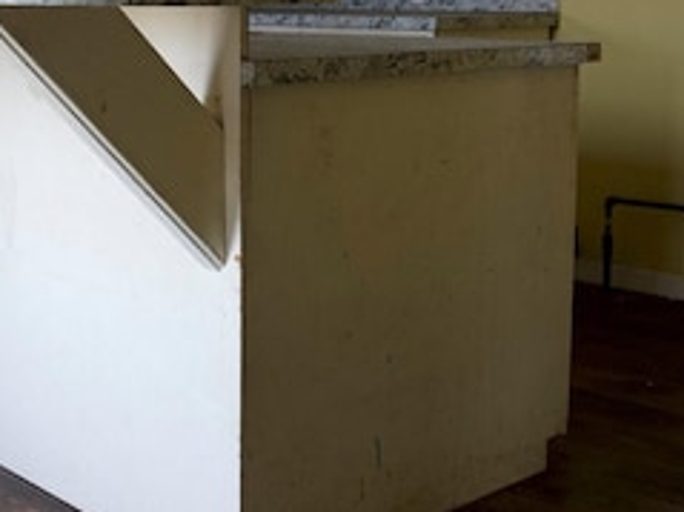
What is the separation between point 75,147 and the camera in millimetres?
2250

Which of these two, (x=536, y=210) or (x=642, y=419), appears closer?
(x=536, y=210)

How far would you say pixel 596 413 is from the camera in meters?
3.02

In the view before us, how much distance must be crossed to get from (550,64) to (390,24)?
1.62 metres

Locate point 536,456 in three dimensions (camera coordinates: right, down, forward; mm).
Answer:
(394, 404, 2645)

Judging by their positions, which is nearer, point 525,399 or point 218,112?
point 218,112

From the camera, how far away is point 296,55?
2.00 meters

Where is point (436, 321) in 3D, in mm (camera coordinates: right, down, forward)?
(171, 118, 2340)

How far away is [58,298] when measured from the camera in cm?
237

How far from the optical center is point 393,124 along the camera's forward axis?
2171 mm

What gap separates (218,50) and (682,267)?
2.65 m

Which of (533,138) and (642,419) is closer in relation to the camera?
(533,138)

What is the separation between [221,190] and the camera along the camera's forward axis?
1943 mm

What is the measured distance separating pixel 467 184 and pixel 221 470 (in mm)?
706

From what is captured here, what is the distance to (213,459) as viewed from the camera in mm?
2088

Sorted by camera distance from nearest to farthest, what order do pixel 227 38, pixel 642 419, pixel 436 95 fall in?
pixel 227 38
pixel 436 95
pixel 642 419

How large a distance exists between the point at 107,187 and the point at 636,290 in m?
2.56

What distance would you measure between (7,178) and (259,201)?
0.73 m

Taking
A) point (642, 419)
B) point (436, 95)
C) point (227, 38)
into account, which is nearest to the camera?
point (227, 38)

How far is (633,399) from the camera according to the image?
3141 mm

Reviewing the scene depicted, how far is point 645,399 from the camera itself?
10.3 feet

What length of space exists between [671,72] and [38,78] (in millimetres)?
2829

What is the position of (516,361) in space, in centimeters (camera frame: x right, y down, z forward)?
(34, 21, 255)
